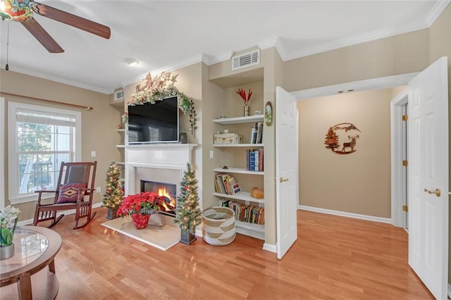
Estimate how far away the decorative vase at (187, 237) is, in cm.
245.9
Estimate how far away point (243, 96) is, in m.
2.87
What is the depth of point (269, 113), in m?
2.29
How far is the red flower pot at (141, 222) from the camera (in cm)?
280.9
